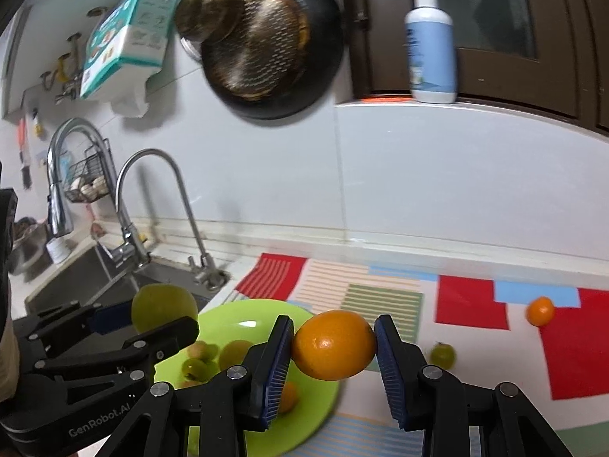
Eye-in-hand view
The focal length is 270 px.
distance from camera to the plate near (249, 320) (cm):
33
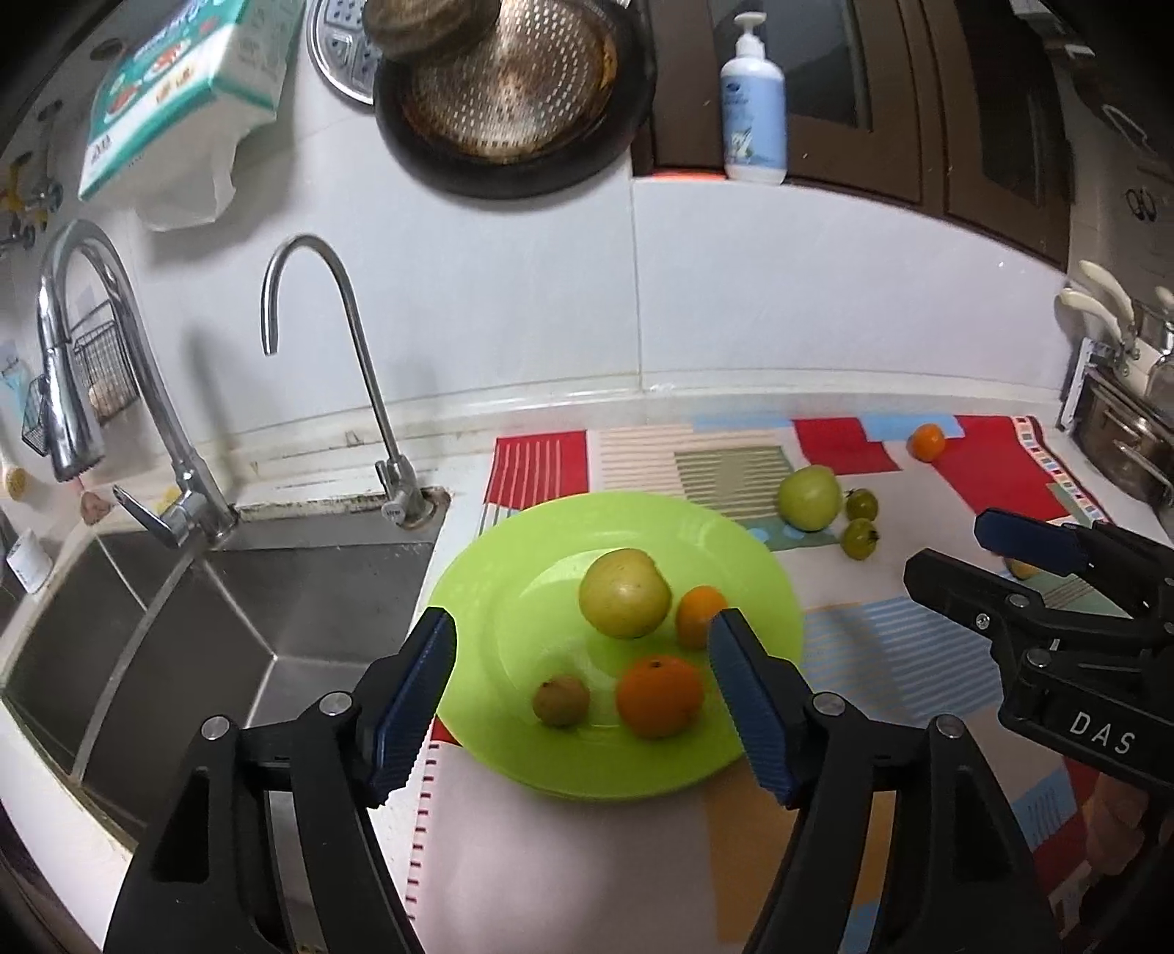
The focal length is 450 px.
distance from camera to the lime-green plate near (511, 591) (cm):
29
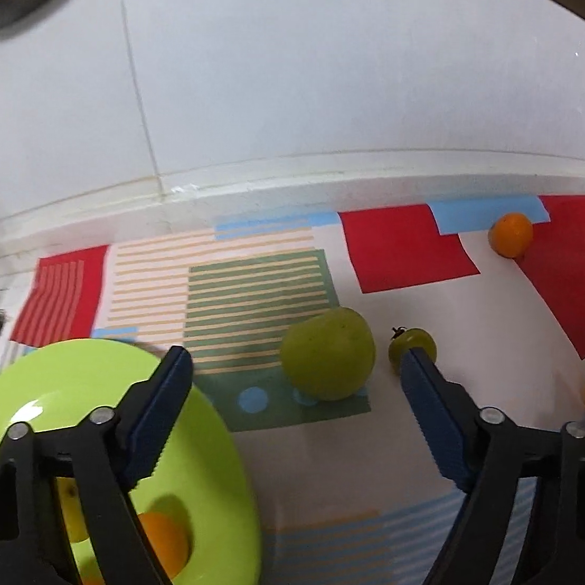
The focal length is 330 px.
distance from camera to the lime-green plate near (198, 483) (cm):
12
